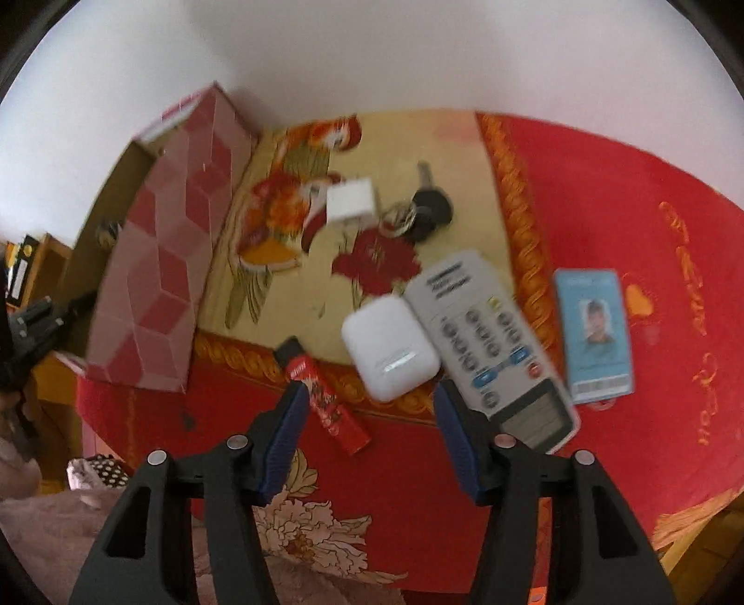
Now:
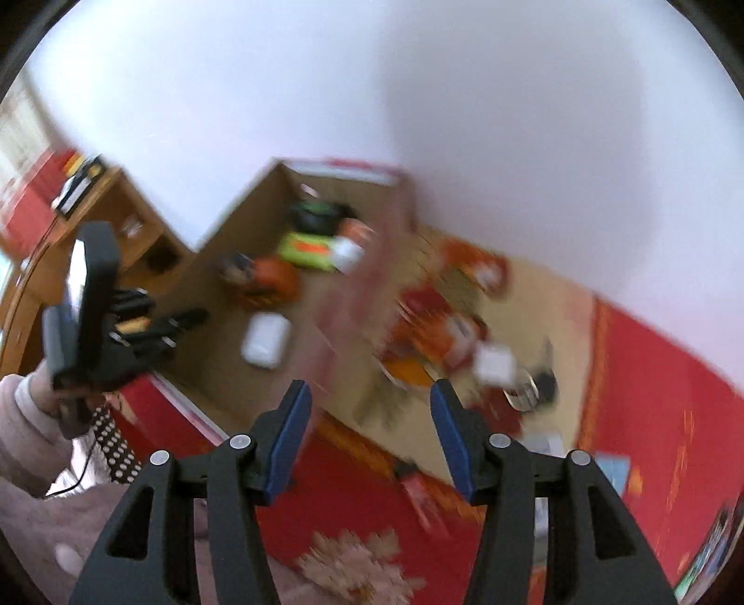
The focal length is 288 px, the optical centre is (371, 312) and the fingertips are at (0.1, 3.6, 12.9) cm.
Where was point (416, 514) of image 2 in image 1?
[316, 415]
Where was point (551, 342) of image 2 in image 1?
[428, 163]
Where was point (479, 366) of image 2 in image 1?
[329, 209]
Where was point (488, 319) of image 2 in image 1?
[343, 169]
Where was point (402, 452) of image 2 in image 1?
[275, 341]
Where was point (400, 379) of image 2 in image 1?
[260, 264]
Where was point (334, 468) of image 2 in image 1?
[219, 387]
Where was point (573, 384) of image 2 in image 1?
[475, 194]
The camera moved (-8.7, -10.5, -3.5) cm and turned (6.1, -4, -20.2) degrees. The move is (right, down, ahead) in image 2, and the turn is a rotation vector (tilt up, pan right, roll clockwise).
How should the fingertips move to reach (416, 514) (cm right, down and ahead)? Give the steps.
Match in image 1: (316, 415)
Lens distortion: too large to triangulate
Depth by eye ≈ 20.2 cm
Right of the camera ≈ 3.9 cm
Down from the camera ≈ 17.5 cm
Offset = (right, down, depth) − fingertips = (3.9, 17.5, 20.2) − (0.1, 3.6, 12.9) = (3.8, 13.9, 7.3) cm
Between the fingers? no
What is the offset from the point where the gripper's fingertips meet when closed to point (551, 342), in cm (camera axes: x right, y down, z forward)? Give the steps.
Match in image 1: (428, 163)
Lens distortion: too large to triangulate
Depth by eye ≈ 25.2 cm
Right of the camera ≈ 18.4 cm
Down from the camera ≈ 3.1 cm
Offset = (right, down, depth) − fingertips = (18.4, 3.1, 25.2) − (0.1, 3.6, 12.9) = (18.3, -0.5, 12.3) cm
Between the fingers? no
